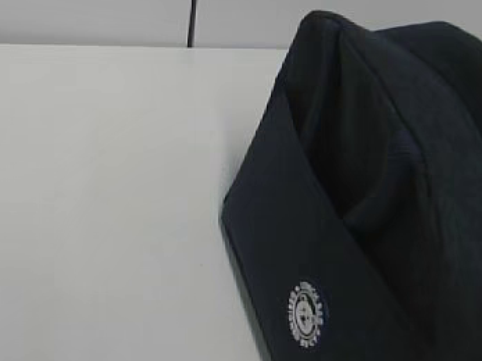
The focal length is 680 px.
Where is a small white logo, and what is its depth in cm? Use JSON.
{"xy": [304, 306], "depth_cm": 39.7}
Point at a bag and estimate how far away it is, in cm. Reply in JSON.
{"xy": [403, 217], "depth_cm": 31.8}
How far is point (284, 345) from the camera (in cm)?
41.9
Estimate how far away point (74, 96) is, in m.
0.687
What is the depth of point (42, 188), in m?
0.577
